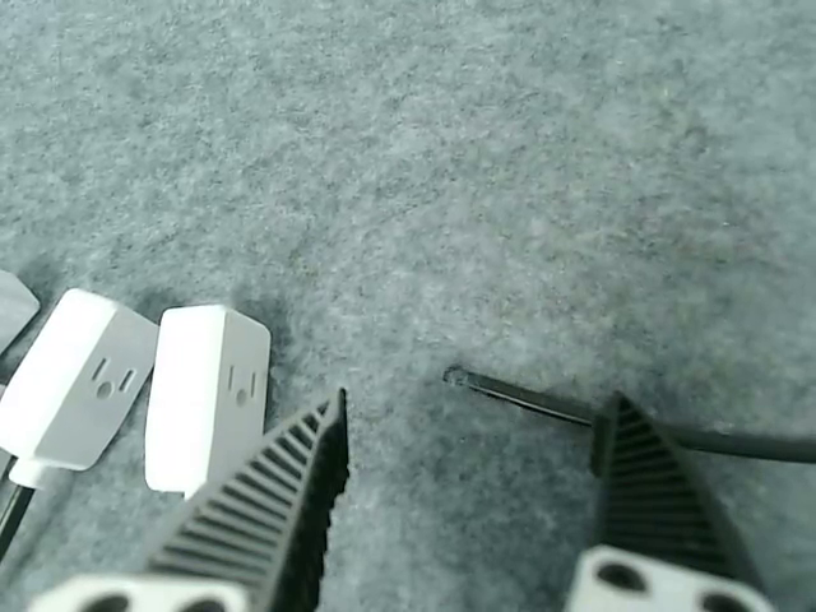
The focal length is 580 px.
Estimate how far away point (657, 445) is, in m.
0.102
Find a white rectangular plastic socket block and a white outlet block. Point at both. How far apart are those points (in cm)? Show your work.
White rectangular plastic socket block: pixel (208, 392), depth ≈ 13.7 cm
White outlet block: pixel (23, 309), depth ≈ 17.6 cm
Offset across the image ≈ 7.1 cm
Depth offset = 17.6 - 13.7 = 3.9 cm
Straight-line distance = √(offset across the image² + depth offset²) = √(7.1² + 3.9²) = 8.1 cm
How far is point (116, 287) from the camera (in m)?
0.179
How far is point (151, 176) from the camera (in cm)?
19.2
